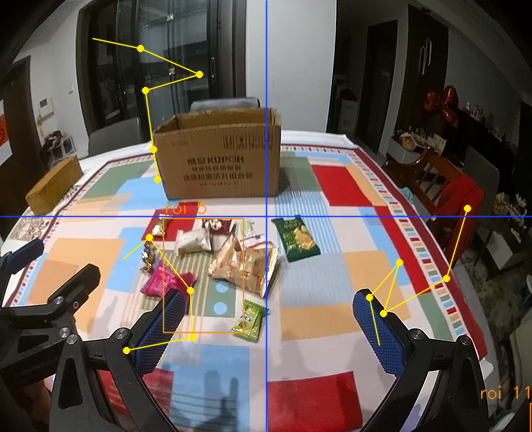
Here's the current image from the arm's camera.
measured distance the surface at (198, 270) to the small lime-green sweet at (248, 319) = 0.11 metres.
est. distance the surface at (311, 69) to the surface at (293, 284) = 1.41 metres.
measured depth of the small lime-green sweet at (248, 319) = 0.22 metres.
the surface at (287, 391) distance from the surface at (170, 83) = 1.81 metres.
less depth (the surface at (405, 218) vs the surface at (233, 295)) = The surface at (233, 295).
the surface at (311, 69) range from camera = 1.05 metres.
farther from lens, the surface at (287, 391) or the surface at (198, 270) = The surface at (198, 270).
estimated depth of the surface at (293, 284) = 0.26 metres.
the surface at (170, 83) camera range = 1.16 metres.
